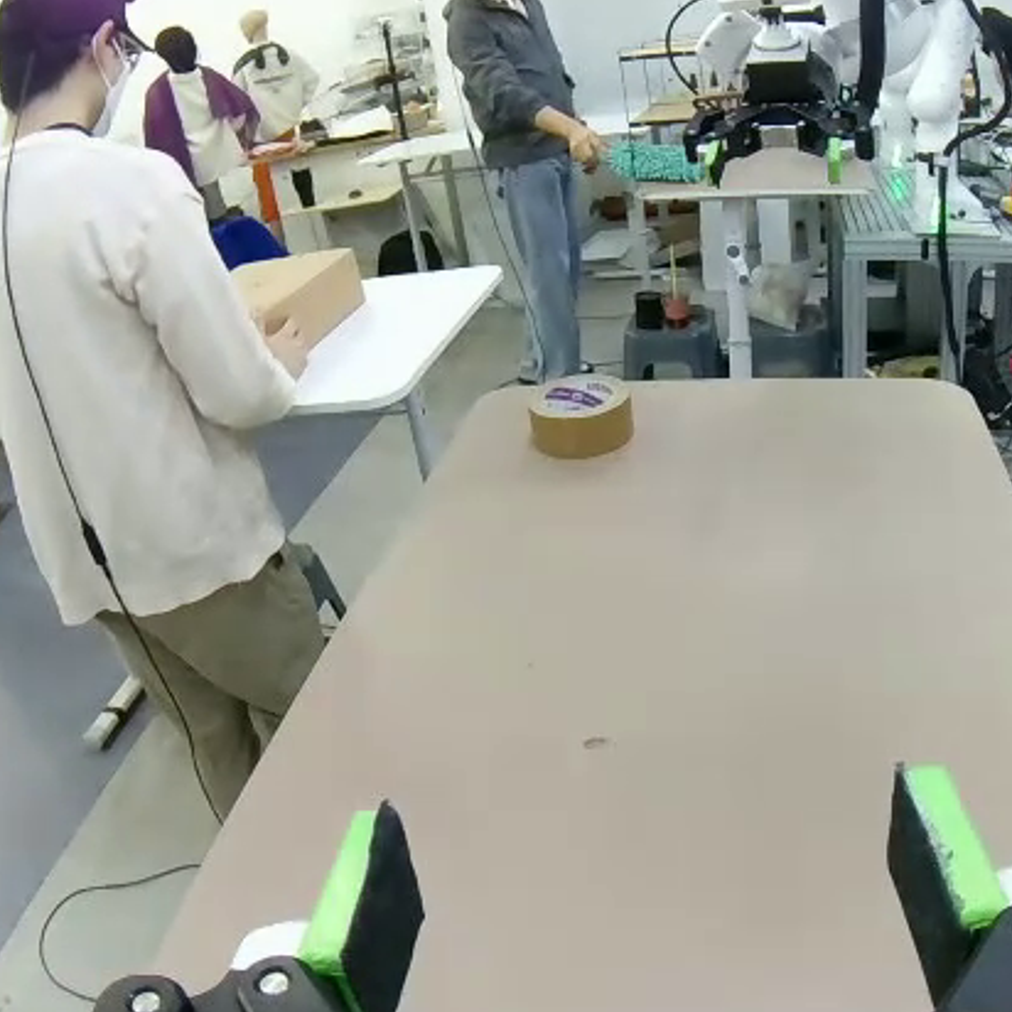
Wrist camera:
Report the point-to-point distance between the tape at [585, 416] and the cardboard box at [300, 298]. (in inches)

Around 26.9 inches.

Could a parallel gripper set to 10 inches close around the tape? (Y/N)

Y.

